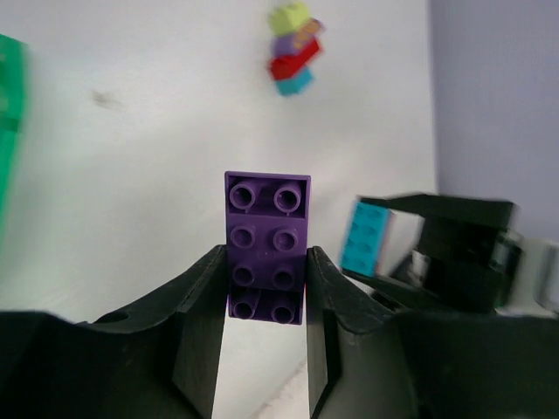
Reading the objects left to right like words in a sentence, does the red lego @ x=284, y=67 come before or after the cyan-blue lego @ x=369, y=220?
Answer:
Before
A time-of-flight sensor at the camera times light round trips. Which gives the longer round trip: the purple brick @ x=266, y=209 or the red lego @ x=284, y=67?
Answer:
The red lego
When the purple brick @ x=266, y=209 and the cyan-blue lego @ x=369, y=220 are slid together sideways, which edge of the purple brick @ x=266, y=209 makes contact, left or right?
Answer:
Right
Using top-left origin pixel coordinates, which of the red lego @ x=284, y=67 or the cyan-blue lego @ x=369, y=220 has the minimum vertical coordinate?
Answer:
The red lego
